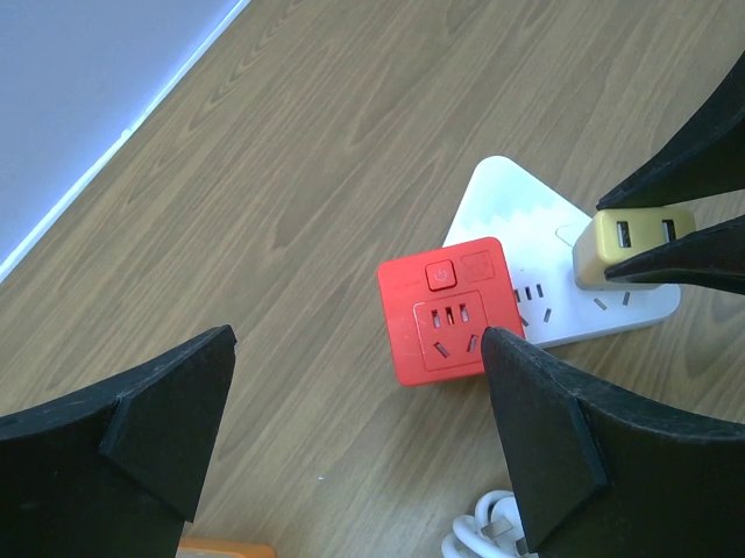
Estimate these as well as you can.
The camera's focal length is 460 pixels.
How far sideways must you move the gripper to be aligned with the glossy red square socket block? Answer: The TCP must translate sideways to align with the glossy red square socket block, by 37 millimeters to the right.
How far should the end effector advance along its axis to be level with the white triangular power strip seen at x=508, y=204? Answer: The approach depth from the fingertips to the white triangular power strip is about 123 millimeters.
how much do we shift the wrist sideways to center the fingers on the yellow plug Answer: Centering the tool tip on the yellow plug calls for a sideways translation of 108 millimeters to the right.
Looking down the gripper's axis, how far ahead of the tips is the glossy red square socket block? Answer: The approach depth from the fingertips to the glossy red square socket block is about 45 millimeters.
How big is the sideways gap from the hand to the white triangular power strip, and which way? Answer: The off-center distance of the white triangular power strip from the gripper centerline is 84 millimeters to the right.
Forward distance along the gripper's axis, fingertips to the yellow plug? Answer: The axial distance from the jaws to the yellow plug is 54 millimeters.
